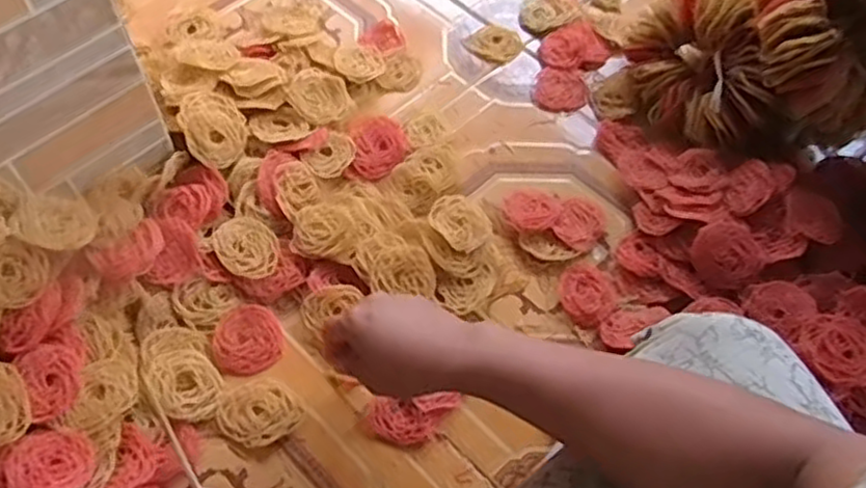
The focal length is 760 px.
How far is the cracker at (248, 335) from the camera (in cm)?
67.3
